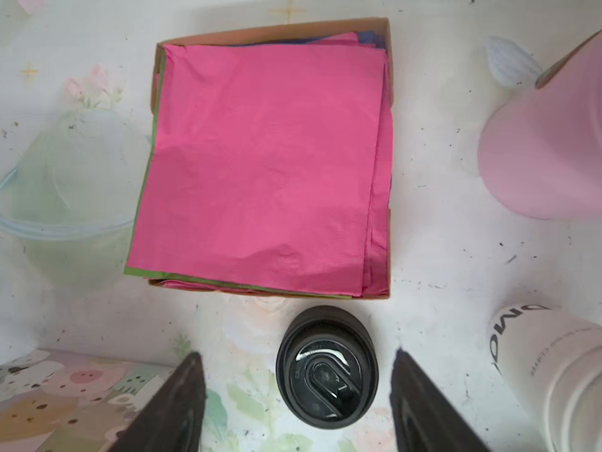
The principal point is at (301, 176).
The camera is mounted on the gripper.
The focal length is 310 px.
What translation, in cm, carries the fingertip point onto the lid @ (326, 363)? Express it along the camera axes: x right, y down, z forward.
(2.3, 8.7, 16.6)
